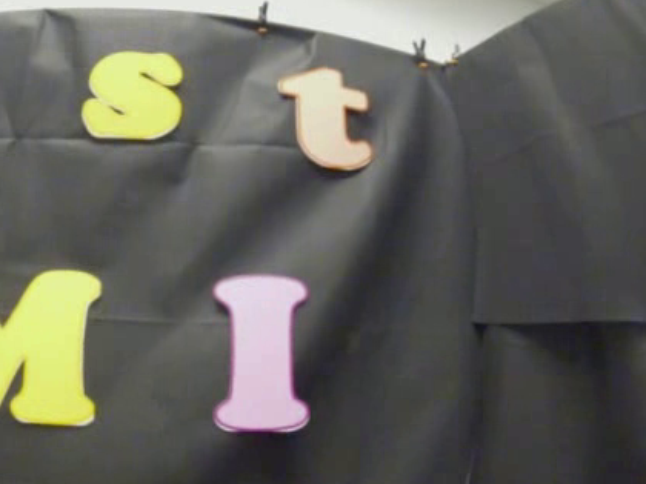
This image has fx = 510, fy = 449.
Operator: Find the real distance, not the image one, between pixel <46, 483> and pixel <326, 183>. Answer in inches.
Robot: 32.8 in
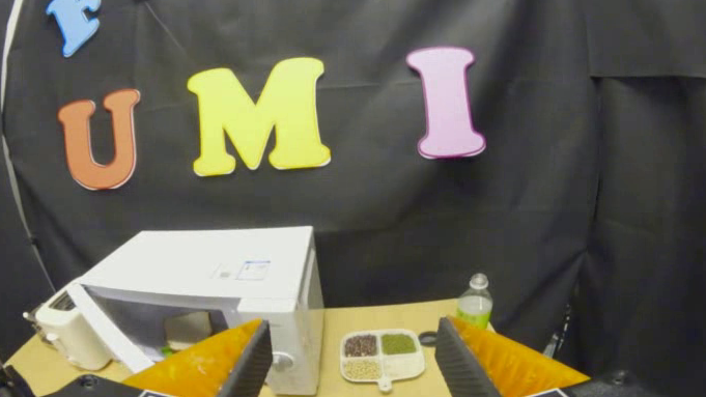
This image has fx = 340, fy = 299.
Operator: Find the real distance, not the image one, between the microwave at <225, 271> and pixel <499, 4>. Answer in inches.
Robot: 36.7 in
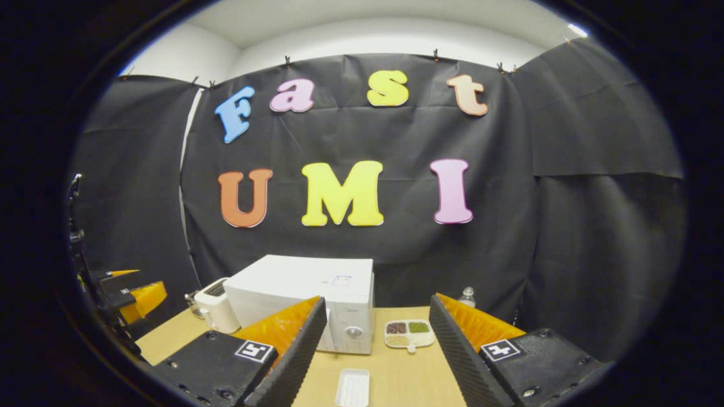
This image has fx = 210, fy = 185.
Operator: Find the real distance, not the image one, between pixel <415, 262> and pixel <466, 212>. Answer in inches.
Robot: 12.8 in
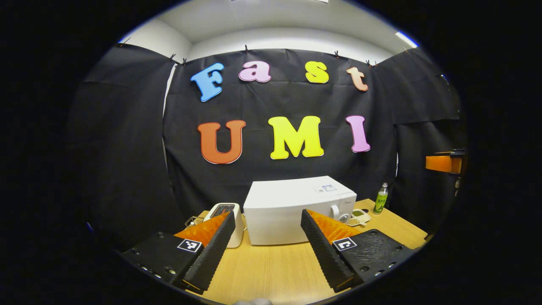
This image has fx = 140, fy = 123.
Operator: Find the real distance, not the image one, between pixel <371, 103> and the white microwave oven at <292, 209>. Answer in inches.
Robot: 38.7 in
